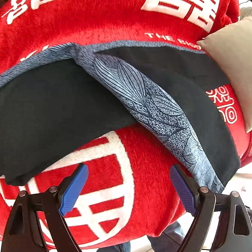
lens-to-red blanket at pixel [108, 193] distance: 14 centimetres.
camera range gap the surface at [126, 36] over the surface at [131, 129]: 7 centimetres.
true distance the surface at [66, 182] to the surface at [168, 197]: 16 centimetres.
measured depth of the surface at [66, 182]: 8 centimetres.
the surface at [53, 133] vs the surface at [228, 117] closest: The surface at [53, 133].
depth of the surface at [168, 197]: 16 centimetres.
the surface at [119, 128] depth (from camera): 16 centimetres.
